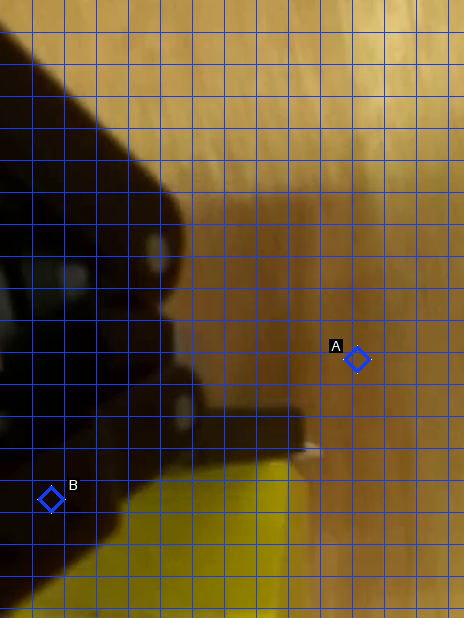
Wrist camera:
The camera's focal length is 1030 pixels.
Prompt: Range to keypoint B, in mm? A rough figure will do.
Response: Keypoint B sits about 93 mm away.

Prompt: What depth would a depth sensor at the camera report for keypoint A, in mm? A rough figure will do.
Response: Around 187 mm.

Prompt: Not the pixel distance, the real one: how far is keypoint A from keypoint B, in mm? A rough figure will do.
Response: approx 102 mm

